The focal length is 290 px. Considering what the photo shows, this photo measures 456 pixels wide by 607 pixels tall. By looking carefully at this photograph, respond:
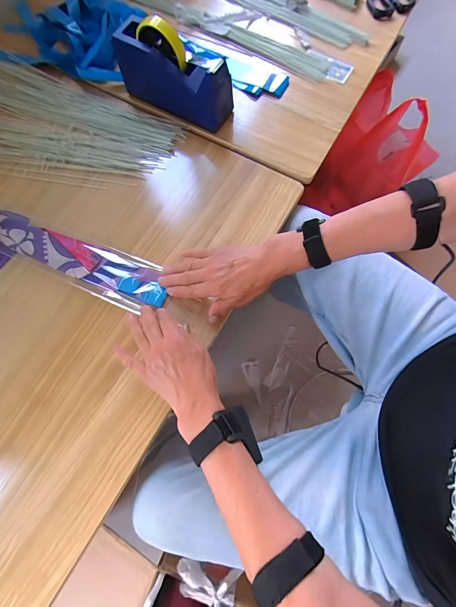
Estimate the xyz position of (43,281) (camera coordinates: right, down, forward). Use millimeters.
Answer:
(-290, -35, 456)

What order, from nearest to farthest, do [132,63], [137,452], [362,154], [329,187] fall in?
[137,452] → [132,63] → [362,154] → [329,187]

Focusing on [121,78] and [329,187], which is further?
[329,187]

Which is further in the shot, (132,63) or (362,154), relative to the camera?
(362,154)

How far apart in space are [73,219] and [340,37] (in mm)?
625

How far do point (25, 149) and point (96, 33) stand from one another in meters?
0.28

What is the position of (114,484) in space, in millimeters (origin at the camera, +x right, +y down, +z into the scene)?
(-152, 242, 388)

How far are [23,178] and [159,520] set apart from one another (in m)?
0.60

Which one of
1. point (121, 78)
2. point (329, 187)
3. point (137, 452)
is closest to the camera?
point (137, 452)

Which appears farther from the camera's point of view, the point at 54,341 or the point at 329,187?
the point at 329,187

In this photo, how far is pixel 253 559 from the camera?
0.803ft

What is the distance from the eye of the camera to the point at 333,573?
0.24 metres

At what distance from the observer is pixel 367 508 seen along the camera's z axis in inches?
13.14

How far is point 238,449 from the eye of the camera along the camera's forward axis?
11.67 inches

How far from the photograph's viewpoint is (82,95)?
1.849ft

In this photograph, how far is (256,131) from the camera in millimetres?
531

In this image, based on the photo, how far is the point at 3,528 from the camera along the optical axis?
38.2cm

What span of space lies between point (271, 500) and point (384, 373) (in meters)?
0.25

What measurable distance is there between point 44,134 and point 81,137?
0.07 meters

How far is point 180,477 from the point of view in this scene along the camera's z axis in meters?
0.40

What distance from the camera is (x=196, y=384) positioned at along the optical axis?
0.34 m

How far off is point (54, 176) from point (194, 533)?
1.999 ft

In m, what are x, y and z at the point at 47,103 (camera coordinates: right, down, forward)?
(-0.350, -0.387, 0.563)
